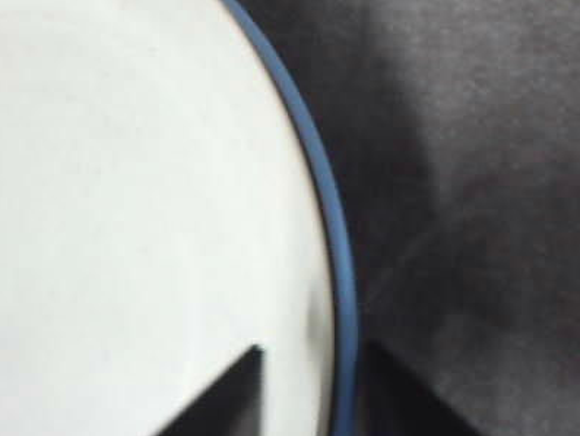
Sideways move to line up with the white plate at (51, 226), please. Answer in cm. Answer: left 6.8 centimetres
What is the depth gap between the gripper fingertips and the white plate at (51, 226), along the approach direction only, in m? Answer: 0.053 metres
